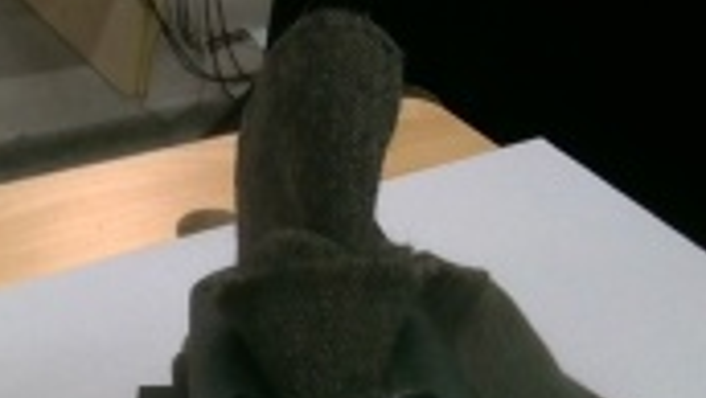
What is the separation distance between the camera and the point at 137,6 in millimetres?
1635

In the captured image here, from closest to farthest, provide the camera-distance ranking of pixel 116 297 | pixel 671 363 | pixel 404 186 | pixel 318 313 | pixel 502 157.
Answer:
pixel 318 313, pixel 116 297, pixel 671 363, pixel 404 186, pixel 502 157

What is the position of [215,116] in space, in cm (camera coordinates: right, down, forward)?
(-27.2, -16.0, 175.4)

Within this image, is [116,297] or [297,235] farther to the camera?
[116,297]

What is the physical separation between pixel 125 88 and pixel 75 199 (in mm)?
1326

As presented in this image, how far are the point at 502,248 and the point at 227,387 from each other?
43.0 centimetres

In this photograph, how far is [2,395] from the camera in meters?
0.323

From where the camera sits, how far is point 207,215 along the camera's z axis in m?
0.487

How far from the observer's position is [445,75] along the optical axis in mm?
1625

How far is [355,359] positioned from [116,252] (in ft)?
1.220

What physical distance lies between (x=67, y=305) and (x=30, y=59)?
1.515 meters

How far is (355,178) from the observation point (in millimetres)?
115

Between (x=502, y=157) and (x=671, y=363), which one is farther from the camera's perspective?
(x=502, y=157)

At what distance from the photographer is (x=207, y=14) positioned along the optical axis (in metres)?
1.815

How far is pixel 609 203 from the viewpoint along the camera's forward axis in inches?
22.81

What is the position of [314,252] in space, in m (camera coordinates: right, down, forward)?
(-0.005, 0.006, 0.101)

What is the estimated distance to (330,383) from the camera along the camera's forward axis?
3.47 inches

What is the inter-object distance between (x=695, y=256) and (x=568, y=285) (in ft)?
0.336

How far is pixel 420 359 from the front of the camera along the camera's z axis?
9.4cm

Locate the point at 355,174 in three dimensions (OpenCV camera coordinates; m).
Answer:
(0.000, -0.003, 0.115)

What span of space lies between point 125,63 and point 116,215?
131.9 cm

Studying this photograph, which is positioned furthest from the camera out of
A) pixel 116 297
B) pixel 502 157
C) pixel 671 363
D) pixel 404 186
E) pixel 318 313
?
pixel 502 157
